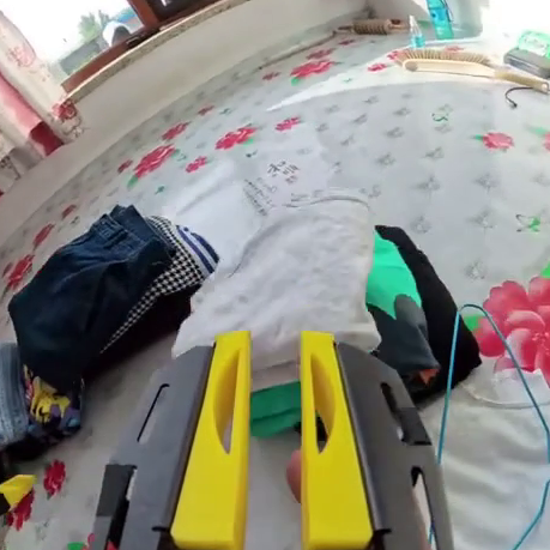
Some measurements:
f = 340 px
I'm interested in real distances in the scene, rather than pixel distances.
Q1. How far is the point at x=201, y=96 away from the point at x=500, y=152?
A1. 1.278 m.

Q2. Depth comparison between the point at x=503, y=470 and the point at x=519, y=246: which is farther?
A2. The point at x=519, y=246.

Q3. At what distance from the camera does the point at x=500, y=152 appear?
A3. 0.601 m.

